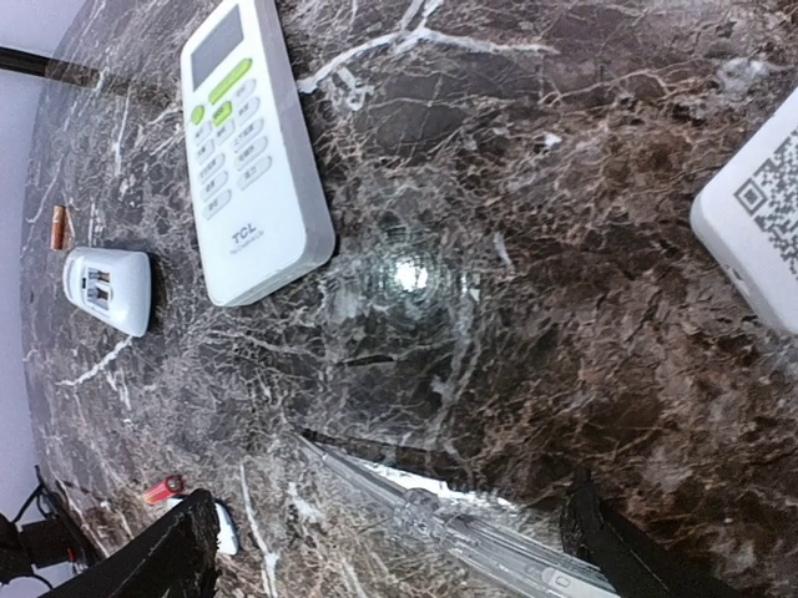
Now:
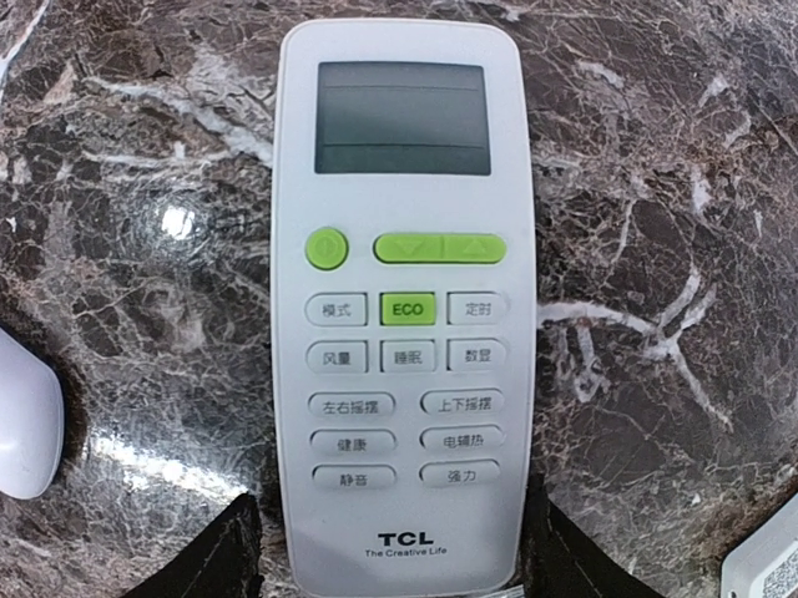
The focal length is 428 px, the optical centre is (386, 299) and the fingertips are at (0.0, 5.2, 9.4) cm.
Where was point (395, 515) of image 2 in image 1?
[235, 219]
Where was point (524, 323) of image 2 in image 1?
[264, 84]
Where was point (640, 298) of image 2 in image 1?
[377, 25]
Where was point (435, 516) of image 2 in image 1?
[251, 208]
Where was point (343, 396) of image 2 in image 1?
[205, 165]
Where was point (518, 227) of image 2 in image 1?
[255, 49]
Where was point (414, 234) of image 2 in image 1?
[220, 84]
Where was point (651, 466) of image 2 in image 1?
[450, 125]
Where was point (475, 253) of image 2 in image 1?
[240, 73]
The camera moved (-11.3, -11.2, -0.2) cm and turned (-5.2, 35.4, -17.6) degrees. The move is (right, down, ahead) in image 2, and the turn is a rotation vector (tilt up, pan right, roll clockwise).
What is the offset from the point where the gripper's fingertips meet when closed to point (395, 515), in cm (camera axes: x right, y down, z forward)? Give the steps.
Same point in image 1: (235, 219)
Lens distortion: significant, but it mostly cancels in the depth
Without the rotation = (235, 219) rotated by (5.2, -35.4, 17.6) degrees = (-155, -12)
Shift in x = -155 - 395 = -550 px
Pixels from centre = -155 - 386 = -541 px
Depth = (focal length × move right - pixels from centre × move ahead) / shift = (428 × (-11.3) - (-541) × (-0.2)) / (-550) = (-4836.4 - 108.2) / (-550) = -4944.6 / (-550) = 9.0 cm
Right of the camera ≈ 0.2 cm
Down from the camera ≈ 5.0 cm
From the fingertips = (right, down, depth) - fingertips = (0.2, 5.0, 9.0) - (0.0, 5.2, 9.4) = (0.2, -0.2, -0.4) cm
Is that point where the fingertips would close? yes
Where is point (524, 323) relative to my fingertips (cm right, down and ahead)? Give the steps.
Same point in image 1: (264, 84)
Lens distortion: significant, but it mostly cancels in the depth
Without the rotation = (264, 84) rotated by (5.2, -35.4, 17.6) degrees = (-22, -178)
Shift in x = -22 - 524 = -546 px
Pixels from centre = -22 - 386 = -408 px
Depth = (focal length × move right - pixels from centre × move ahead) / shift = (428 × (-11.3) - (-408) × (-0.2)) / (-546) = (-4836.4 - 81.6) / (-546) = -4918 / (-546) = 9.0 cm
Right of the camera = (x - centre x) × depth / focal length = (524 - 386) × 9.0 / 428 = 2.9 cm
Down from the camera = (y - centre y) × depth / focal length = (323 - 299) × 9.0 / 428 = 0.5 cm
From the fingertips = (right, down, depth) - fingertips = (2.9, 0.5, 9.0) - (0.0, 5.2, 9.4) = (2.9, -4.7, -0.4) cm
Is that point where the fingertips would close? no
